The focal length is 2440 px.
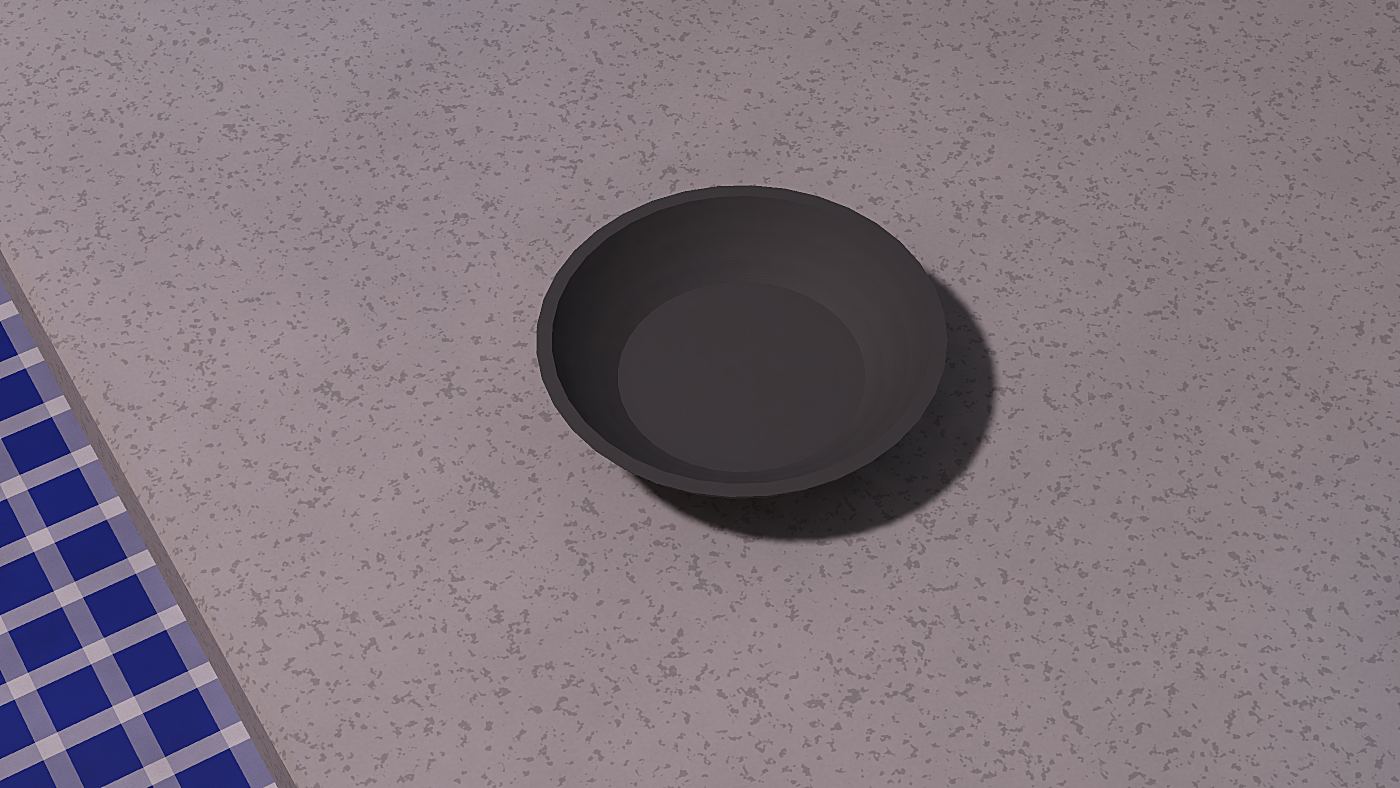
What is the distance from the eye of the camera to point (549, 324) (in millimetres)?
469

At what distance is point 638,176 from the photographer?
0.517m

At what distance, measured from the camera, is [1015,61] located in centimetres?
53.8

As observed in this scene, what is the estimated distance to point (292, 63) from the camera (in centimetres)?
54.1

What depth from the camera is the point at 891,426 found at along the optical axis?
17.81 inches

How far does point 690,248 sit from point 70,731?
0.805 meters

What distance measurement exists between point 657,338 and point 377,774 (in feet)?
0.353

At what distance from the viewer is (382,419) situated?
1.561 ft

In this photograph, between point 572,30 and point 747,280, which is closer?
point 747,280

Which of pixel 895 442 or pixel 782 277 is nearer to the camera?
pixel 895 442

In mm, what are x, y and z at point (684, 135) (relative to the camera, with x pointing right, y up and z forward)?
(-3, 56, 524)

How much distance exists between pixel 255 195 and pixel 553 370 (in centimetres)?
9.3

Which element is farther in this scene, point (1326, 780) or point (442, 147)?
point (442, 147)

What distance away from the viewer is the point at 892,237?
48.2cm

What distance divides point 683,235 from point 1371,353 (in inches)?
5.46

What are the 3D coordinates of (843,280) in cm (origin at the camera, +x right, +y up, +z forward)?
(2.9, 2.3, 48.6)

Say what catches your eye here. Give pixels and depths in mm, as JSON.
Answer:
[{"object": "bowl", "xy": [741, 341], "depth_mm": 482}]

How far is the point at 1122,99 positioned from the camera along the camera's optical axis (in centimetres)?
52.9
